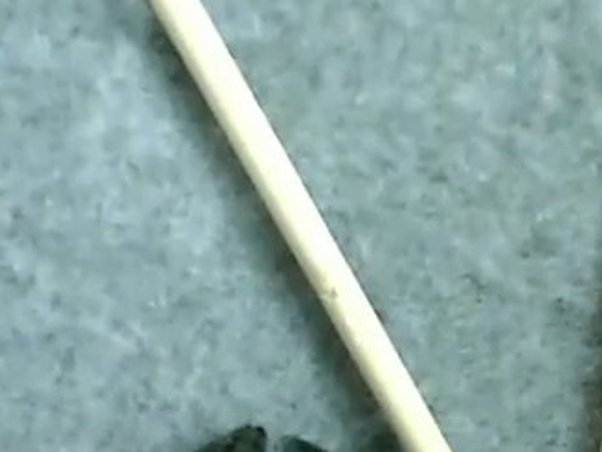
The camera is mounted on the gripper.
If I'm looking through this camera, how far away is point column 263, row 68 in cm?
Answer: Roughly 11.5 cm.
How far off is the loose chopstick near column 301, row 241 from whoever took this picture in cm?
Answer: Roughly 11.2 cm.
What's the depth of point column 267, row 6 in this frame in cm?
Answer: Roughly 11.4 cm.
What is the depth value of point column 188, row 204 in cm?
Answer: Roughly 11.5 cm.
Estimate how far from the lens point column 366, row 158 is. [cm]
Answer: Roughly 11.7 cm.
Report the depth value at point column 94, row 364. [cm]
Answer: Roughly 11.4 cm.
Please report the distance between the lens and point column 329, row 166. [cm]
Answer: Roughly 11.6 cm.
